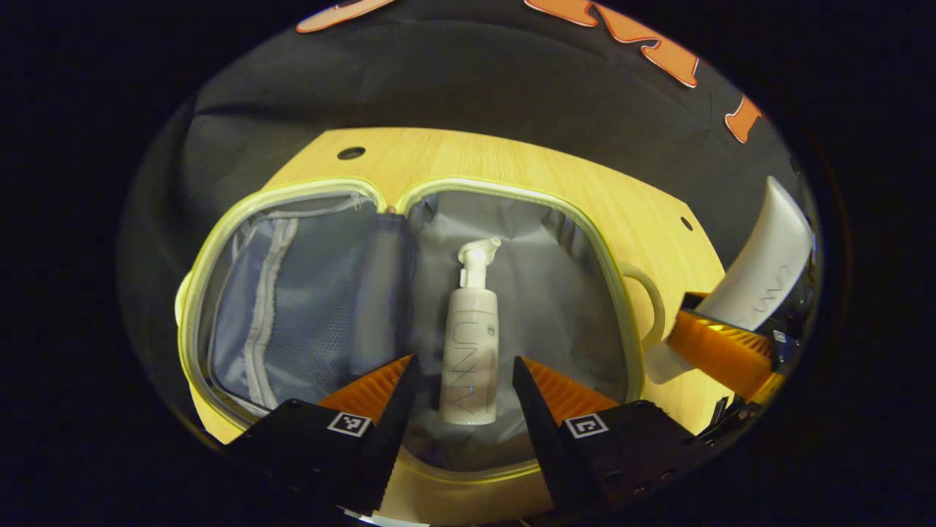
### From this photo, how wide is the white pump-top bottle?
The white pump-top bottle is approximately 4.6 centimetres in width.

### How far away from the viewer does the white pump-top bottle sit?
Relative to the camera, the white pump-top bottle sits at a depth of 19.5 centimetres.

